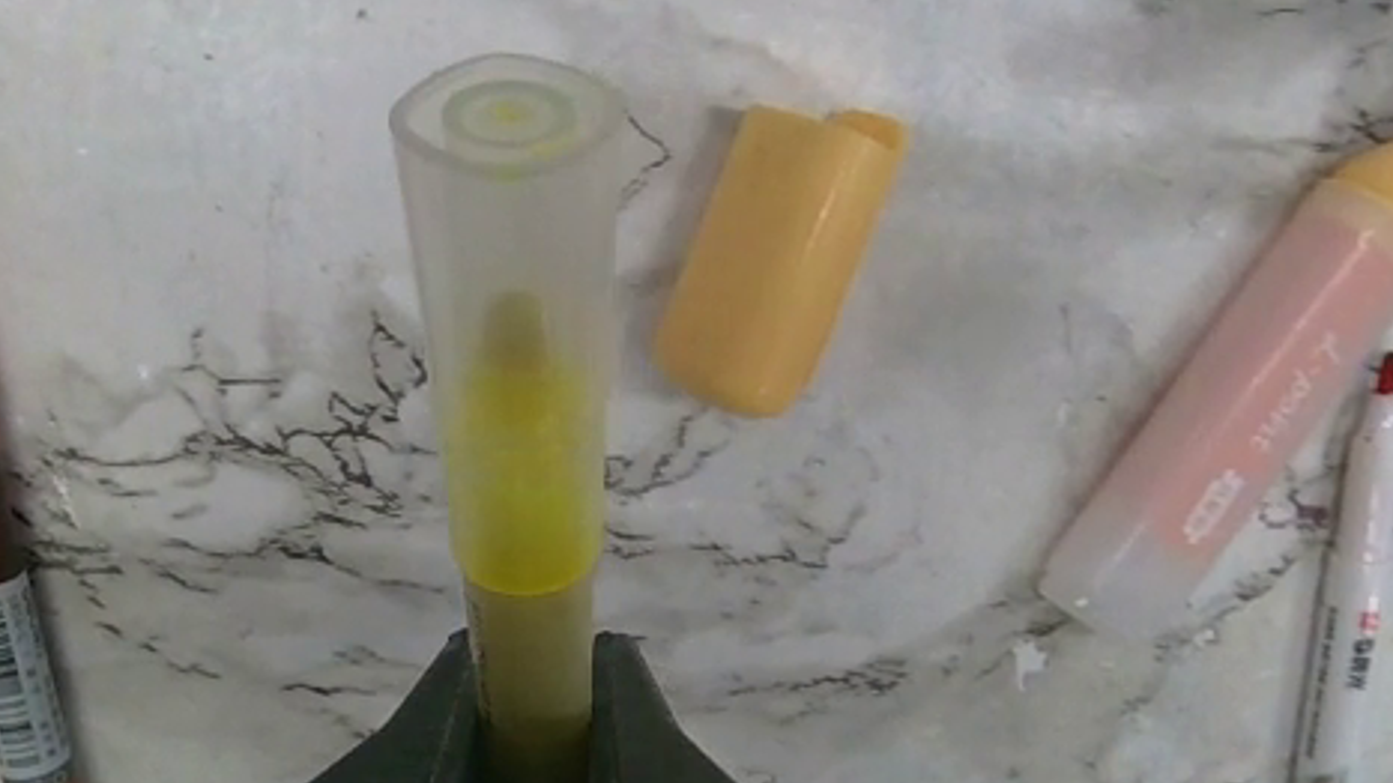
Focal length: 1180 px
Which of the salmon-pink pen near (1265,378) or the thin white pen near (1340,647) survives longer if the picture is cropped downward from its top?
Answer: the thin white pen
Assuming grippers parked at each side edge of the image and the closer one picks things up, will the right gripper pick up the thin white pen near (1340,647)?
Answer: yes
With x set to the yellow-orange pen cap near (778,255)'s center column, would img[:, x:] contain the thin white pen near (1340,647)'s center?
Answer: yes
To stack the yellow-orange pen cap near (778,255) on top of the salmon-pink pen near (1265,378), which way across the picture must the yellow-orange pen cap near (778,255) be moved, left or right?
Answer: right
With image rows numbered from the top starting at zero, is the row number of the thin white pen near (1340,647) larger than that of the yellow-orange pen cap near (778,255)?
Answer: yes
